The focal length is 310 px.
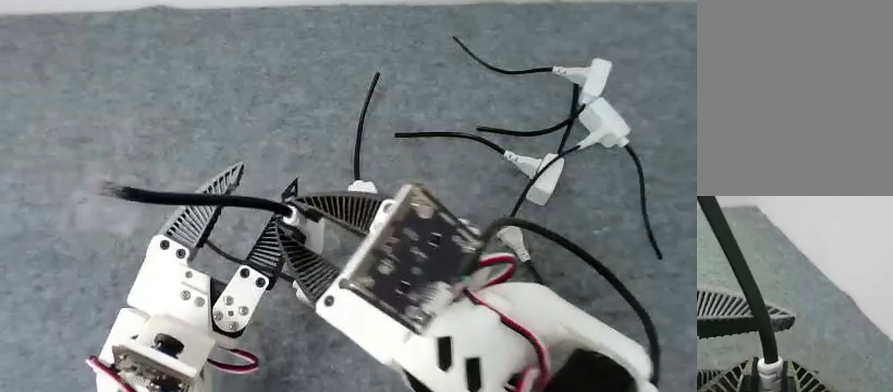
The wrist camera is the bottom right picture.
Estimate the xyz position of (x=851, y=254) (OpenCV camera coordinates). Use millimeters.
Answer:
(111, -78, 616)

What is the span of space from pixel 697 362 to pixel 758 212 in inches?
18.71

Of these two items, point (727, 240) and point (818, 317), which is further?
point (818, 317)

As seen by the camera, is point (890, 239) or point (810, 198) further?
point (810, 198)

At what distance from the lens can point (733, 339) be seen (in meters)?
0.463

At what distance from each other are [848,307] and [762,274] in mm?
182

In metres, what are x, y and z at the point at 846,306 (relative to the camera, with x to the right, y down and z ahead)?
(0.101, 0.024, 0.608)

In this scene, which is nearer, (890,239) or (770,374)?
(770,374)

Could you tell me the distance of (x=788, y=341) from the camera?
49.2 centimetres

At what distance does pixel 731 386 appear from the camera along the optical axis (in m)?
0.104

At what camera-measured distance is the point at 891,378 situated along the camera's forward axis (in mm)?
503

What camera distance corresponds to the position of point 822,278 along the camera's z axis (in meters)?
0.657

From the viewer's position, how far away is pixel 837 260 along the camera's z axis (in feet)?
2.114

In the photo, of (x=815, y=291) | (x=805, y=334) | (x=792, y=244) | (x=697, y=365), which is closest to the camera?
(x=697, y=365)

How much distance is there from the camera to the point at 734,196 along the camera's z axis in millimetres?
881

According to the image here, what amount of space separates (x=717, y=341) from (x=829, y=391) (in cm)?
37.1

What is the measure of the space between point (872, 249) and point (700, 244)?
0.334 metres

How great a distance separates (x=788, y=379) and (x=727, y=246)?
0.053 metres

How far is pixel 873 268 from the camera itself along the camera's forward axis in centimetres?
58.3

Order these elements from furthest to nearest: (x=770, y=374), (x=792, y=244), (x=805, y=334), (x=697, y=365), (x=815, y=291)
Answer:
(x=792, y=244) → (x=815, y=291) → (x=805, y=334) → (x=697, y=365) → (x=770, y=374)

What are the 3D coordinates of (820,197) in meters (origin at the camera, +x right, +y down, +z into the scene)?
(0.054, -0.199, 0.649)

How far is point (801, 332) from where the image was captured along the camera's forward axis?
1.700 ft

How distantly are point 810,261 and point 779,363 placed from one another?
0.579 metres
